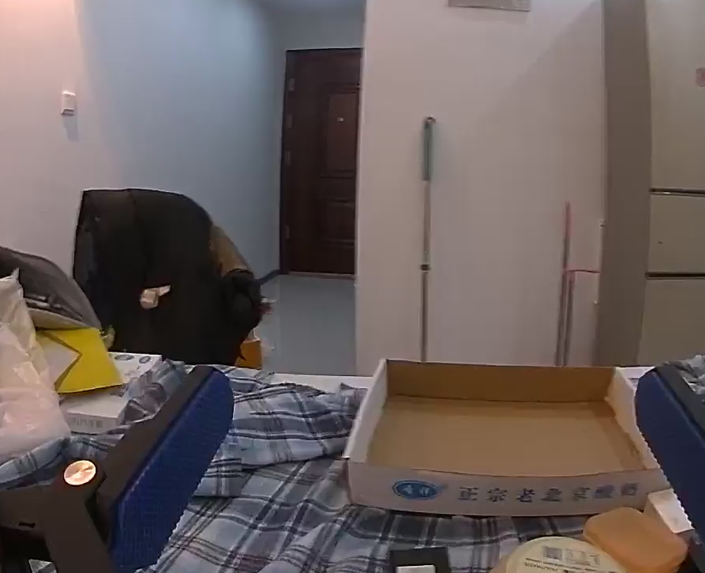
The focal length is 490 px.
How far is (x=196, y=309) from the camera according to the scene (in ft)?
4.851

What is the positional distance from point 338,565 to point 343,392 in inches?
9.65

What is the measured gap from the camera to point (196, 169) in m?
3.019

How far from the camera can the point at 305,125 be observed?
442.2cm

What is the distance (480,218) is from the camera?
5.683 ft

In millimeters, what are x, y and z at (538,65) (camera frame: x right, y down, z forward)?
(678, -820, 1581)

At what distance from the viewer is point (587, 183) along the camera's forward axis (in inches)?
63.93

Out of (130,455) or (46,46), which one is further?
(46,46)

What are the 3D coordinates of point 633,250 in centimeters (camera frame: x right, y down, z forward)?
(86.6, -9.7, 132.4)

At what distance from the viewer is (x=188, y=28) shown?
2.585 metres

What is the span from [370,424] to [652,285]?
118.4cm

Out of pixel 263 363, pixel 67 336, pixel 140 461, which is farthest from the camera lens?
pixel 263 363

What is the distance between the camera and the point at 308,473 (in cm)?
36.7

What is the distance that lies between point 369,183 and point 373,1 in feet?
2.396

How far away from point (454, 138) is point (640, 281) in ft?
2.789

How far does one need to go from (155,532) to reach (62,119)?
2167 millimetres

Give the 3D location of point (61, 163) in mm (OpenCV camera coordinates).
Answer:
(-1268, -468, 1758)

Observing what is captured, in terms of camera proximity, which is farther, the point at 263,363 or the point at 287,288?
the point at 287,288

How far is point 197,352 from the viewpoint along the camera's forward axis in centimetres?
149.6

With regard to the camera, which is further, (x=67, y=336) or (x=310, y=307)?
(x=310, y=307)

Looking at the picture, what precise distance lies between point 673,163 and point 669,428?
54.85 inches

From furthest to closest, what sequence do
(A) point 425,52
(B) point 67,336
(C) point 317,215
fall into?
1. (C) point 317,215
2. (A) point 425,52
3. (B) point 67,336

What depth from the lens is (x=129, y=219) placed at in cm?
142.3
